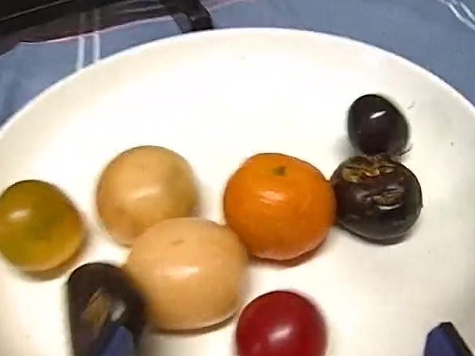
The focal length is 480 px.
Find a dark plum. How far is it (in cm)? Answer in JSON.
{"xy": [378, 122], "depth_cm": 22.1}
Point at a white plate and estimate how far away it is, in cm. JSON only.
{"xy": [464, 144], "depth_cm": 22.1}
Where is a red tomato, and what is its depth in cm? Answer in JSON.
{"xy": [281, 350], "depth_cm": 14.2}
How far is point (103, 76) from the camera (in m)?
0.265
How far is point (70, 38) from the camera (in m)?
0.368
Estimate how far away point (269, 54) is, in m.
0.283
